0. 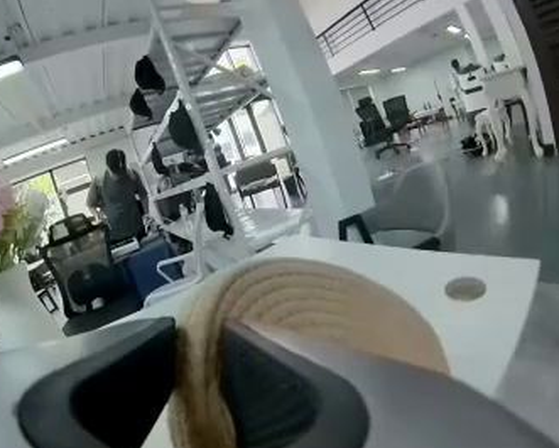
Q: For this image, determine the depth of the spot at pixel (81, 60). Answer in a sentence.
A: In camera coordinates, the spot at pixel (81, 60) has a depth of 1.94 metres.
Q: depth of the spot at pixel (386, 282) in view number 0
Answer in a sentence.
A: By my estimate, the spot at pixel (386, 282) in view number 0 is 0.43 metres from the camera.
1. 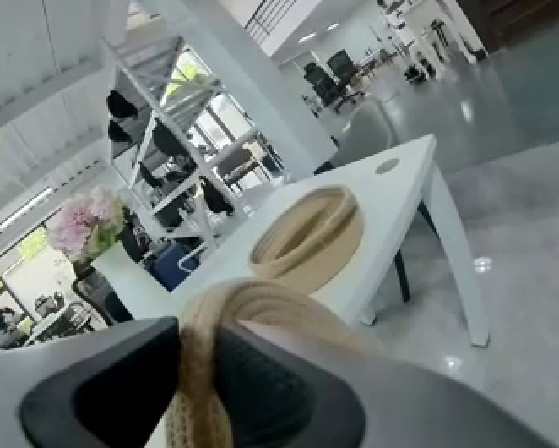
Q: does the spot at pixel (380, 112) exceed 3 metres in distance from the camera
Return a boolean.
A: False
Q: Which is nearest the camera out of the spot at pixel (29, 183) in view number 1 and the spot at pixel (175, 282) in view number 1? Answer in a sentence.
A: Comparing how far the spot at pixel (29, 183) in view number 1 and the spot at pixel (175, 282) in view number 1 are from the camera, the nearer is the spot at pixel (175, 282) in view number 1.
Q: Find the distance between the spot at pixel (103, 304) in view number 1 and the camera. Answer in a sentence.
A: The camera sees the spot at pixel (103, 304) in view number 1 at a depth of 1.54 metres.
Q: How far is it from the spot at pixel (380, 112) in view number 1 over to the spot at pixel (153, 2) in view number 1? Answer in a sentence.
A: The spot at pixel (380, 112) in view number 1 and the spot at pixel (153, 2) in view number 1 are 1.49 metres apart.
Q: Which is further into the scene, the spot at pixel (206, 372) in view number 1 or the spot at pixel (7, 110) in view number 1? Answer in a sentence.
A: Given the spot at pixel (206, 372) in view number 1 and the spot at pixel (7, 110) in view number 1, the farther one from the lens is the spot at pixel (7, 110) in view number 1.
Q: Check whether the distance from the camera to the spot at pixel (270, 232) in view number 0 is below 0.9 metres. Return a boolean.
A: False
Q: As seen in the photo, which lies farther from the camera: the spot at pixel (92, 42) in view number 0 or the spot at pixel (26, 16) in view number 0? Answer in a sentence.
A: Measured from the camera, the farther of the spot at pixel (92, 42) in view number 0 and the spot at pixel (26, 16) in view number 0 is the spot at pixel (92, 42) in view number 0.
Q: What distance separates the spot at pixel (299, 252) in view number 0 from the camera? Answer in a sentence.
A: The distance between the camera and the spot at pixel (299, 252) in view number 0 comes out to 0.67 metres.
